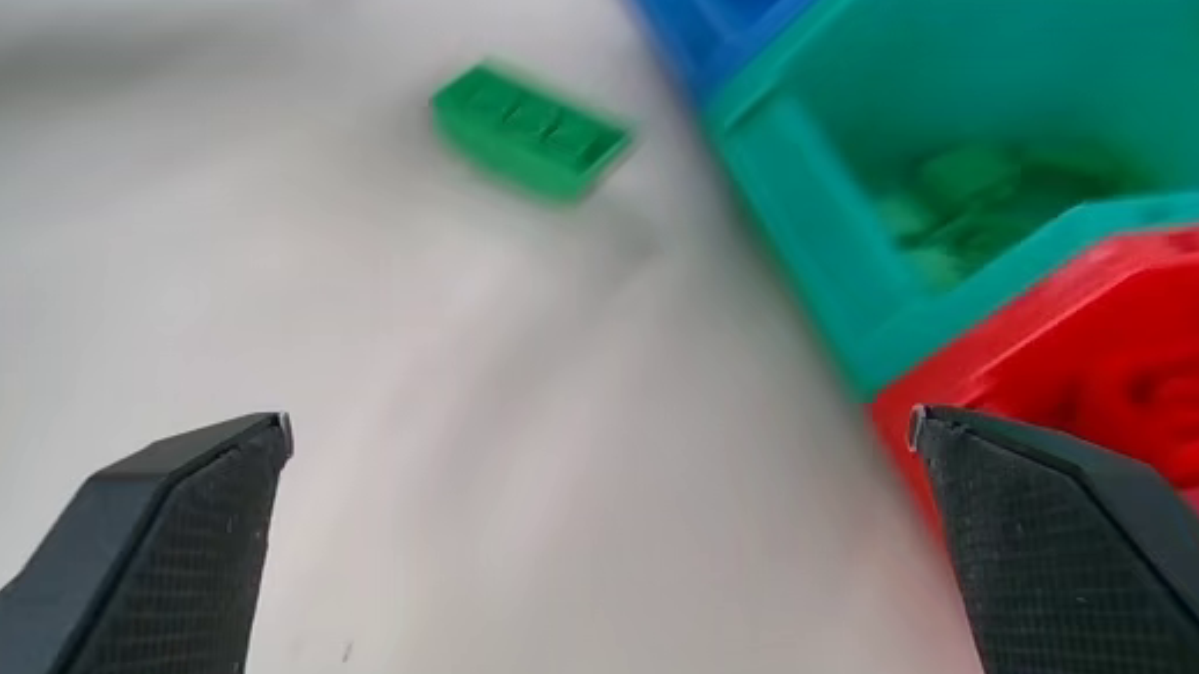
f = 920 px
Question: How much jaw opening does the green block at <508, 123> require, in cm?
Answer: 3.0 centimetres

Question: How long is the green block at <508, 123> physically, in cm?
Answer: 5.9 centimetres

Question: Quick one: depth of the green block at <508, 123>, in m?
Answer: 0.288 metres

